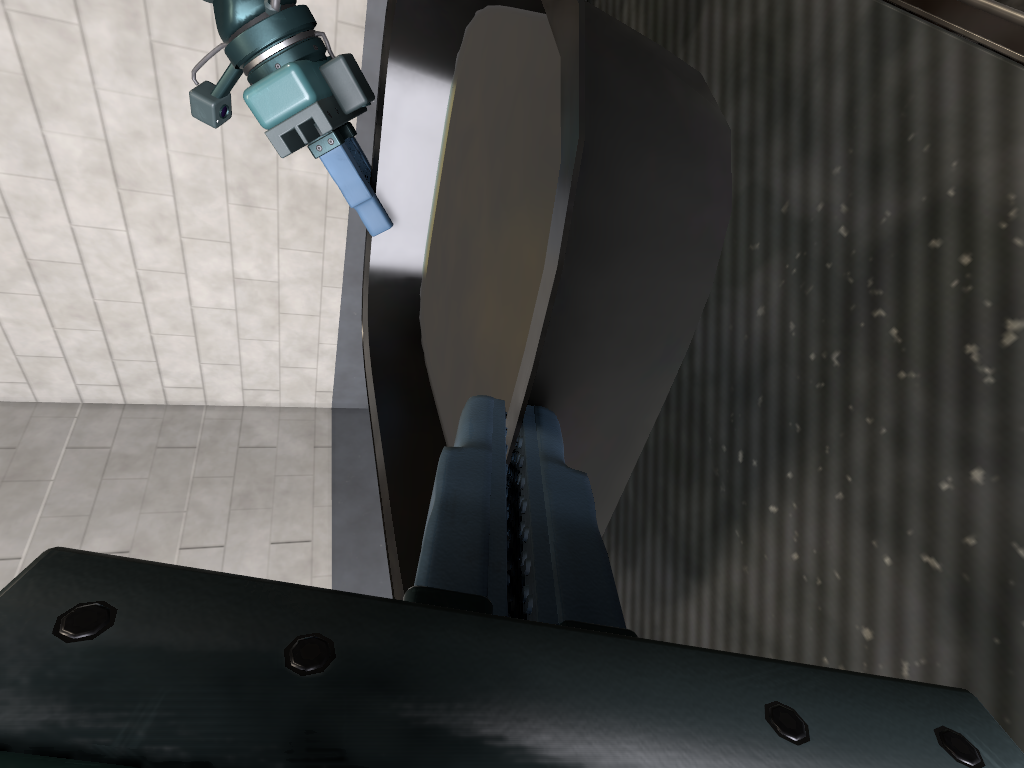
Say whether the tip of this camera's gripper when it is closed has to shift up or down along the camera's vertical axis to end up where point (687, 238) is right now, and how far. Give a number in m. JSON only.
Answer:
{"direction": "up", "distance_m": 0.053}

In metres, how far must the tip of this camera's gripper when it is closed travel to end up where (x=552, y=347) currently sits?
0.028

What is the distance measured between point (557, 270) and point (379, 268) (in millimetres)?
412

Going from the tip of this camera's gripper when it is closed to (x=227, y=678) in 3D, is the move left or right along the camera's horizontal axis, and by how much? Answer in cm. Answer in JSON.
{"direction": "left", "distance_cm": 2.4}

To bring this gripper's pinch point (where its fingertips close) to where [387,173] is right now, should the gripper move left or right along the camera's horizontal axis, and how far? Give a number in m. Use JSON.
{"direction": "left", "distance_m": 0.101}

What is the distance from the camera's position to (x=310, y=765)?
0.148 feet

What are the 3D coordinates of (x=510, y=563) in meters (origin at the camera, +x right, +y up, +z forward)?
(0.000, -0.036, 0.110)

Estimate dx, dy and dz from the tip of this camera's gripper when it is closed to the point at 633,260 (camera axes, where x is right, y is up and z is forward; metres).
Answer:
(0.033, 0.045, -0.010)

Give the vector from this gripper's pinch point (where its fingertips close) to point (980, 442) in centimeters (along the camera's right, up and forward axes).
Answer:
(14.3, -0.4, 1.5)

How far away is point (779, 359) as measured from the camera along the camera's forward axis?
0.783 feet

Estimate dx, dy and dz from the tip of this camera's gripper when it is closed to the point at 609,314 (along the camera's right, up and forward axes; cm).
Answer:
(2.8, 3.2, -0.5)

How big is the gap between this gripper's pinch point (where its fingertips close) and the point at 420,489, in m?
0.224

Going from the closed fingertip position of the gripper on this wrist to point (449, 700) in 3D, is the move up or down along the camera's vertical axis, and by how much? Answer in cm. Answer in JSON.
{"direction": "down", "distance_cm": 1.7}

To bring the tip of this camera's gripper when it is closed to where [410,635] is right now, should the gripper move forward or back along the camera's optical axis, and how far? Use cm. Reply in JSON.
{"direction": "back", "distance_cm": 9.4}

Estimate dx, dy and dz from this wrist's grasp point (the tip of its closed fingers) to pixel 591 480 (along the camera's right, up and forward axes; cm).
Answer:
(2.9, -2.0, 3.8)

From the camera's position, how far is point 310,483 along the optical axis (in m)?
3.094

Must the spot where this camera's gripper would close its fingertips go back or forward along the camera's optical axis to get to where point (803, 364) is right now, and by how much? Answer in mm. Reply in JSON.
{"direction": "forward", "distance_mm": 75}

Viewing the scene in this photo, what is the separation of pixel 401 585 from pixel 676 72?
0.880 feet

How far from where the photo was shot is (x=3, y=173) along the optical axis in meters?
2.119
